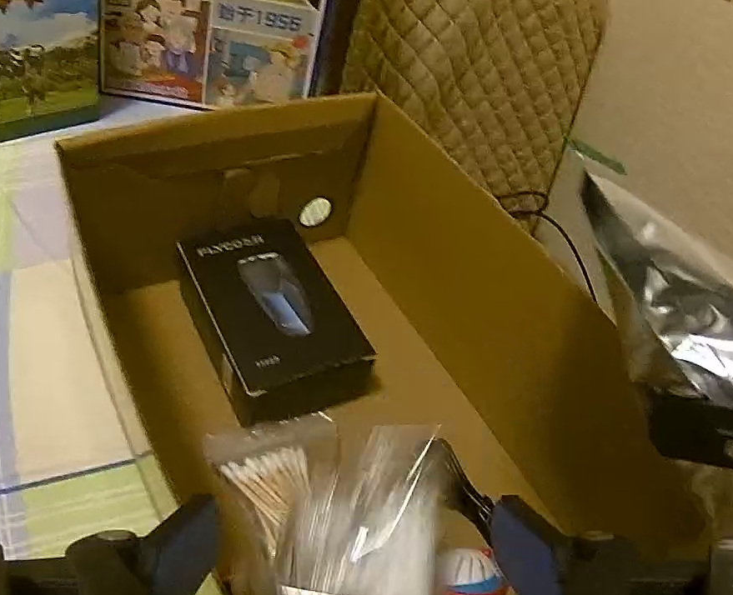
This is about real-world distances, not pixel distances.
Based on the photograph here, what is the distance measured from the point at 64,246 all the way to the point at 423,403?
281 millimetres

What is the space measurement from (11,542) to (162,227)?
0.688ft

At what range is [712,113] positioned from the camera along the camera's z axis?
68.1cm

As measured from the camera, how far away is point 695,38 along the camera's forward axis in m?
0.68

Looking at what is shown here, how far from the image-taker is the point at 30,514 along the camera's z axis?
11.17 inches

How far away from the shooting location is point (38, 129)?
50.4 cm

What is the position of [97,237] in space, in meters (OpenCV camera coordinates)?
(-0.163, -0.039, 0.355)

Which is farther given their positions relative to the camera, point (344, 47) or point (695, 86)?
point (695, 86)

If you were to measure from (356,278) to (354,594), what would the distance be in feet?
0.80

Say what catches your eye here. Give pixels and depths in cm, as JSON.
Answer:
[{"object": "open cardboard box", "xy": [484, 226], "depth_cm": 34.7}, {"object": "black boxed shaver", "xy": [274, 318], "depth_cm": 35.4}]

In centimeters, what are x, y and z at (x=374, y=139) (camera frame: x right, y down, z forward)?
(0.6, -10.8, 41.6)

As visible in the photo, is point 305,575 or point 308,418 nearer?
point 305,575

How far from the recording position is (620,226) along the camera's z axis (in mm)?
168

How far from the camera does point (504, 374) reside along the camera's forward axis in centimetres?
36.4

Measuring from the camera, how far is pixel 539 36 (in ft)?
2.46

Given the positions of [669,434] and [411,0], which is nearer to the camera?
[669,434]

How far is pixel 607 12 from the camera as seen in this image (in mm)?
783

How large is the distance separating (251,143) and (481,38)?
1.517ft
